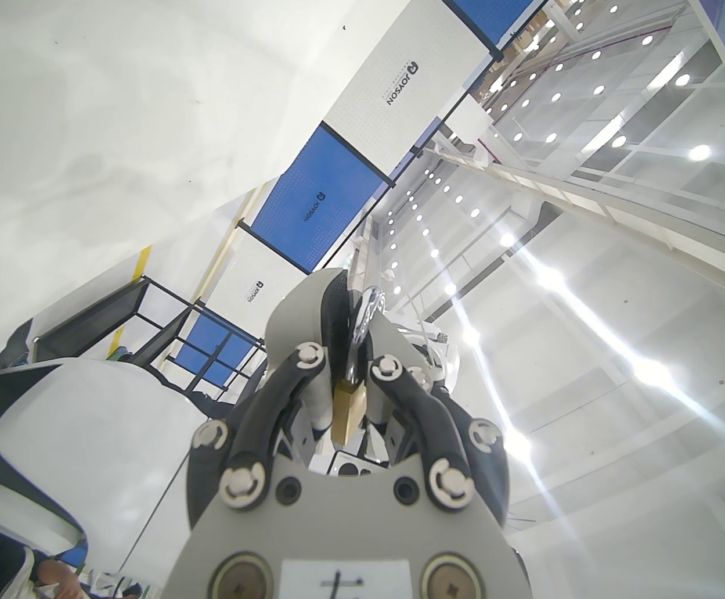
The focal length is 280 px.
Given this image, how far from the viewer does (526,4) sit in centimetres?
211.0

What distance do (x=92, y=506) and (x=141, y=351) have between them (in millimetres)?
1735

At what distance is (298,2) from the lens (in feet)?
0.62

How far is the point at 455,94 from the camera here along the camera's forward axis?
251.5 cm

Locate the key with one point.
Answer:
(365, 311)

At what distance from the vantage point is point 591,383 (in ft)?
21.53

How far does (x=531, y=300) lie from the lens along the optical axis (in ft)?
26.66

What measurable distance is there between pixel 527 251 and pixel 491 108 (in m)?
5.85

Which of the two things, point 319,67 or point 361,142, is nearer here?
point 319,67

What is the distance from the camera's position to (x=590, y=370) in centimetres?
665.3

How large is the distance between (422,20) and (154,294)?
3.41 meters

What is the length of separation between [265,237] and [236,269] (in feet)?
2.50

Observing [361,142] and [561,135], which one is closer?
[361,142]

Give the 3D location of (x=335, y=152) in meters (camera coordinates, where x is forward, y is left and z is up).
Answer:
(2.957, 0.293, 1.584)

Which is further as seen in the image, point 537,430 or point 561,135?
point 561,135

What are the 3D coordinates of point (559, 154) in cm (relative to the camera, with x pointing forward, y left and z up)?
(791.4, -576.0, 422.7)

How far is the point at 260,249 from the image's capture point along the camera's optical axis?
12.325ft

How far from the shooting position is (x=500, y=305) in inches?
344.00
